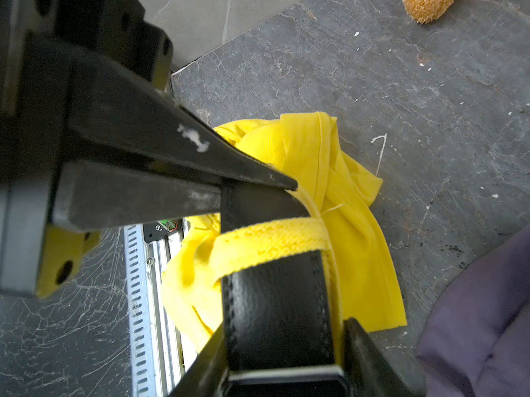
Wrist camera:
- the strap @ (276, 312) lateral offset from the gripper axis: 6 mm to the left
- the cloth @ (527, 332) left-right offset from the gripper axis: 230 mm to the right
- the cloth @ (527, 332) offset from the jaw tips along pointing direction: 85 mm
